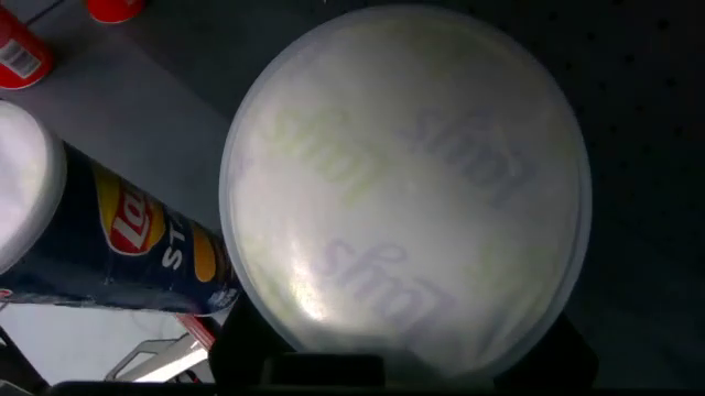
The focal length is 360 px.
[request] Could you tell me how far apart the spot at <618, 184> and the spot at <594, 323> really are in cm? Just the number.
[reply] 11.4
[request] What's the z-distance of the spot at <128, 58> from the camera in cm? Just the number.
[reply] 39.5
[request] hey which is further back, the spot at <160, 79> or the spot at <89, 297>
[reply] spot at <160, 79>
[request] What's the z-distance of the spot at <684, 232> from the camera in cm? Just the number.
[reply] 27.3
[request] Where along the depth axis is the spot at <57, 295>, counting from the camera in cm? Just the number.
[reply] 13.5
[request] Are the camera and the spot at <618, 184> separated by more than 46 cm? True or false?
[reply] False
